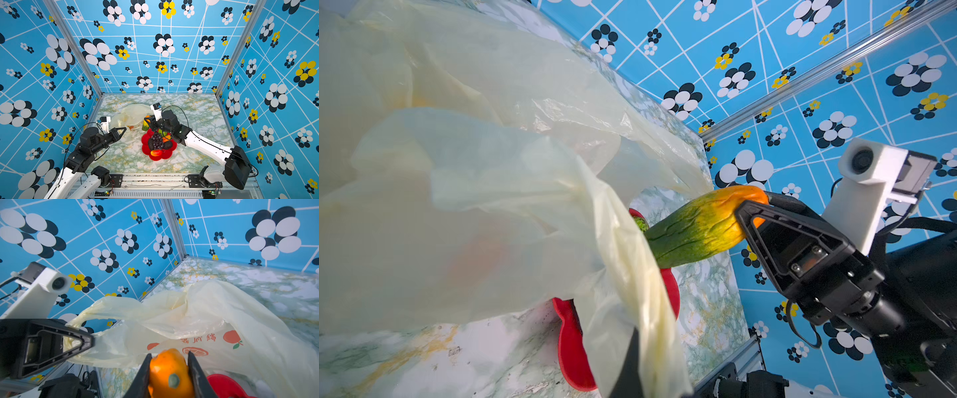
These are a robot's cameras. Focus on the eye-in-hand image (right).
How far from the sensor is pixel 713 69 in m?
0.708

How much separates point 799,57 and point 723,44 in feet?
0.899

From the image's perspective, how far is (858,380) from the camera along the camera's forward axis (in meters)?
0.580

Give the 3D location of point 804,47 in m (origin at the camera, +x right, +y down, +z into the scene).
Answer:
(0.464, -0.391, 0.683)

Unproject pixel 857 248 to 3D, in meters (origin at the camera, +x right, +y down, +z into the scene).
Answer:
(0.168, 0.050, 0.183)

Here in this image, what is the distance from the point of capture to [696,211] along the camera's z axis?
0.663ft

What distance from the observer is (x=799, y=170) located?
2.485 ft

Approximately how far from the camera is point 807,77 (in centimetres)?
77.0

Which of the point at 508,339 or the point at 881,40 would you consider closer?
the point at 508,339

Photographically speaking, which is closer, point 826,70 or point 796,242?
point 796,242

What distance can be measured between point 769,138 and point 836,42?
316 mm

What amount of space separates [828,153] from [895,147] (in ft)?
2.193

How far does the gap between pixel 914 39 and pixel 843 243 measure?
870 mm

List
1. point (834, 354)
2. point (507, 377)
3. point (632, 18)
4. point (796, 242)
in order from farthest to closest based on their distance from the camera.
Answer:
point (834, 354) → point (632, 18) → point (507, 377) → point (796, 242)

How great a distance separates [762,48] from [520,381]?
0.866m

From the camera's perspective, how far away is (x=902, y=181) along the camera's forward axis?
6.80 inches

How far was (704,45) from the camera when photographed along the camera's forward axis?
0.634 meters

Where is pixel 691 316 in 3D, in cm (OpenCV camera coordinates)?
(9.2, 29.0, 52.2)

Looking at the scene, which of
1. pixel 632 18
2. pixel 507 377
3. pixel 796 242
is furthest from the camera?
pixel 632 18

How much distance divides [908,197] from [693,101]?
0.710 meters

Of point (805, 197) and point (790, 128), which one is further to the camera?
point (790, 128)

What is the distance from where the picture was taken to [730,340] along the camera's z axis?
2.041ft

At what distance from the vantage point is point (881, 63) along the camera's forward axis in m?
0.668
